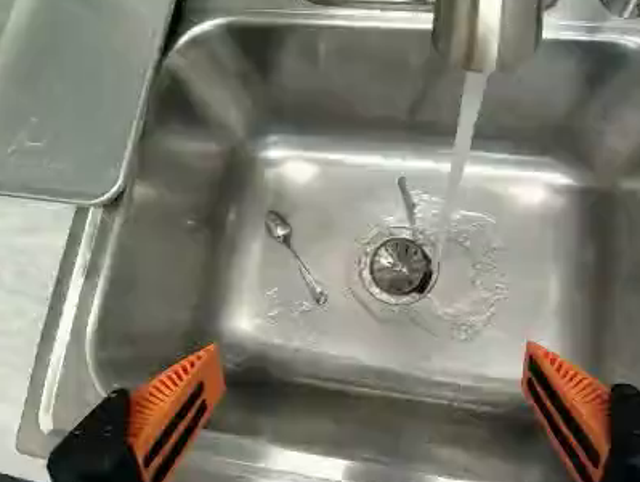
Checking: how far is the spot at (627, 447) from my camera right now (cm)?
9.7 cm
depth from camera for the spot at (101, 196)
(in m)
0.378 m
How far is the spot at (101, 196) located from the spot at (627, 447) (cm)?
41.3 cm
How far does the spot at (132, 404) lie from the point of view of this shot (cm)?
13.8 cm
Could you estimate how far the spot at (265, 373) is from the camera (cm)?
52.8 cm
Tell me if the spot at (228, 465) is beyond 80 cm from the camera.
no
